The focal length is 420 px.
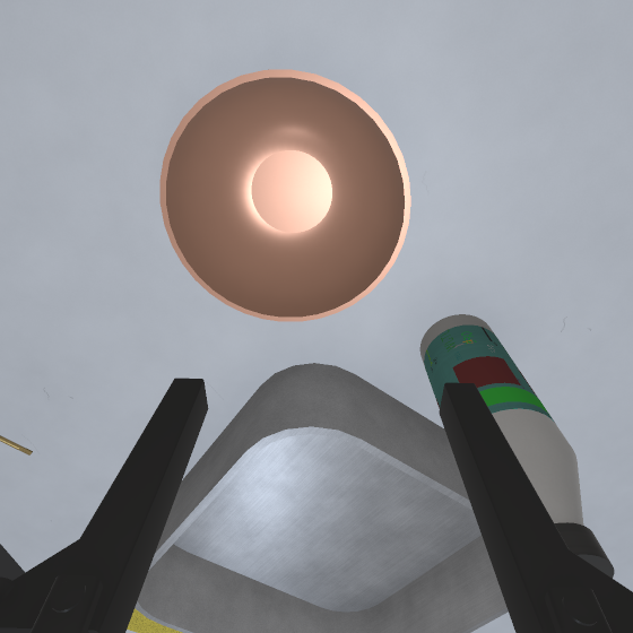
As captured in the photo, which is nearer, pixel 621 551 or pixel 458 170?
pixel 458 170

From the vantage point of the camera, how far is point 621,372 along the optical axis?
31.5 cm

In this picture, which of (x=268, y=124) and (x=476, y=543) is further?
(x=476, y=543)

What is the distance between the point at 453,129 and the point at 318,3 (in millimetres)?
96

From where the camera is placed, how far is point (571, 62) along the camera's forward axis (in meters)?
0.221

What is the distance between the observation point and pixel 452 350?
10.35 inches

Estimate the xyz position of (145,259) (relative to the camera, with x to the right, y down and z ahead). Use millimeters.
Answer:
(-114, -38, 279)

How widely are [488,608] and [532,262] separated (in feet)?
0.985

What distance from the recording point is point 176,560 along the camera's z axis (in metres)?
0.416

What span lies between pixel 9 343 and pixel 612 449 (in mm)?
489

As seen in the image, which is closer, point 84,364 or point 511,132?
point 511,132

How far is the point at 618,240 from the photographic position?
0.266 m

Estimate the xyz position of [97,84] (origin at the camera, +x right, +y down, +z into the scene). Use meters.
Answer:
(-0.120, -0.128, 0.230)

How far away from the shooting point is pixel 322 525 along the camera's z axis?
40.4 centimetres

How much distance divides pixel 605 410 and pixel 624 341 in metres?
0.065

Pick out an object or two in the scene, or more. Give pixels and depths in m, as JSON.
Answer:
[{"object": "bowl", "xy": [285, 196], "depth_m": 0.253}, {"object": "bottle", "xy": [518, 418], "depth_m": 0.201}, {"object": "bin", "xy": [323, 521], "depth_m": 0.401}]

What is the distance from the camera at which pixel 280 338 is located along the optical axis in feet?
1.006

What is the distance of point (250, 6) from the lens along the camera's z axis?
21.2 cm
